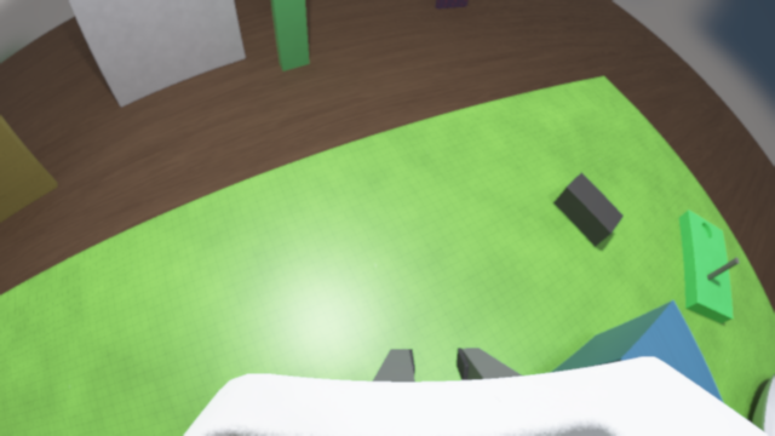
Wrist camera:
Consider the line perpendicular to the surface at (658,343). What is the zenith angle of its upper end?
approx. 0 degrees
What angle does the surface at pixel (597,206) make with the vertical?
approx. 89 degrees
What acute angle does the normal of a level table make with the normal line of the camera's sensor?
approx. 30 degrees
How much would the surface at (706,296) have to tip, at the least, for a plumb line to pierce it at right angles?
approx. 0 degrees
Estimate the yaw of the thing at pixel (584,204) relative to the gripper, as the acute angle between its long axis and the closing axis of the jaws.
approx. 51 degrees
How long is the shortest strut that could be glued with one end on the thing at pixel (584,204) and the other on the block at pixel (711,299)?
approx. 12.5 cm
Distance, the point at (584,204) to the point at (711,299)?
approx. 20.7 cm
